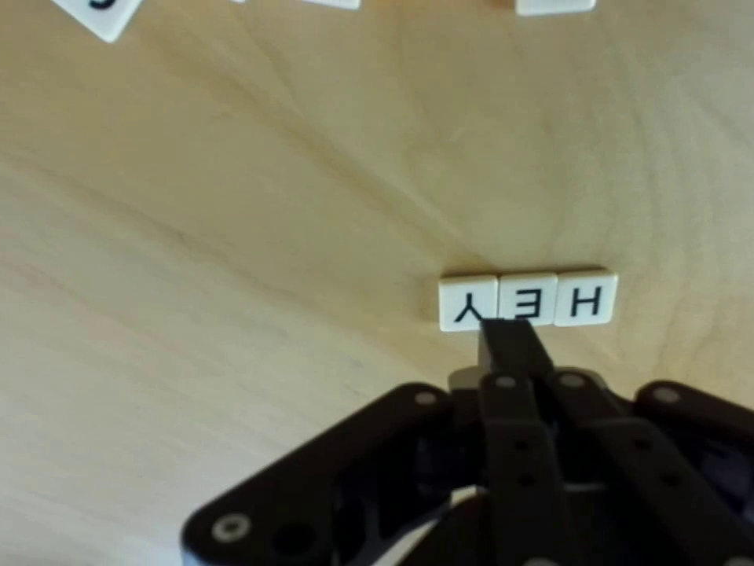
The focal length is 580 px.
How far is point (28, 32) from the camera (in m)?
0.141
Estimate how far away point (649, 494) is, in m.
0.086
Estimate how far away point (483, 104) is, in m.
0.154
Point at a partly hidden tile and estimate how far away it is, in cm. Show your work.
Location: (525, 303)
Opposite edges: (499, 299), (556, 299)
Apparent size = 556 - 499 = 57 px
Actual size ≈ 1.9 cm
Distance from the camera = focal length × actual size / apparent size = 580 × 1.9 / 57 = 19.3 cm
